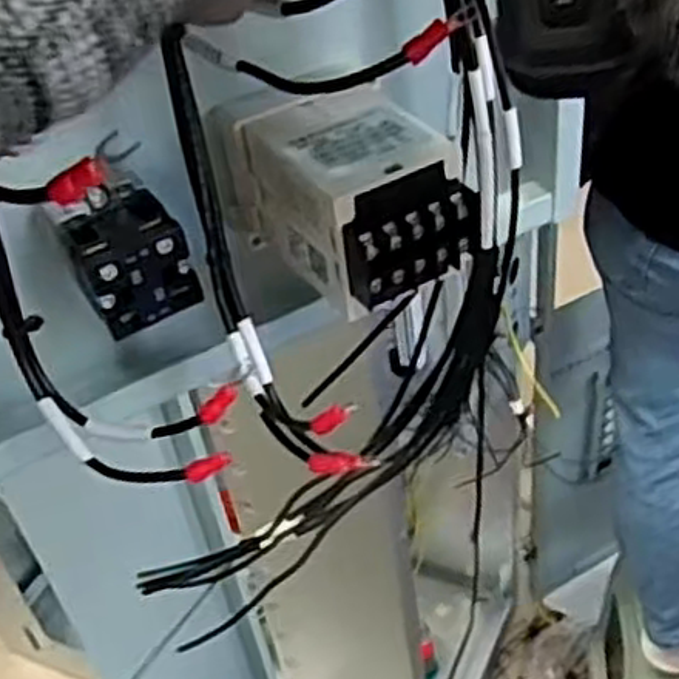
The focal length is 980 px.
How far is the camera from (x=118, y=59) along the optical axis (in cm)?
15.7

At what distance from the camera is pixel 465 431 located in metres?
1.257

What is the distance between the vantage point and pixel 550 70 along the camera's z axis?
210mm

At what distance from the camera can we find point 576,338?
1631 mm

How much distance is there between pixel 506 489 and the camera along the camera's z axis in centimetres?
181.6

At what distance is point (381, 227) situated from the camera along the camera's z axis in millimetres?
292

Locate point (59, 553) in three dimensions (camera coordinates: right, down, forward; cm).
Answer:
(-23.7, 18.5, 86.3)

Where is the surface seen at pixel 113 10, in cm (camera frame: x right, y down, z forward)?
(-3.3, -4.9, 15.4)

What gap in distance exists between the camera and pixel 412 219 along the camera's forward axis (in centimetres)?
29.5

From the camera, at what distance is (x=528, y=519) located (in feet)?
6.011

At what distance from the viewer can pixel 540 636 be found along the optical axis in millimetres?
1922

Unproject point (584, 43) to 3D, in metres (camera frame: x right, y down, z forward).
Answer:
(0.051, -0.061, 0.203)
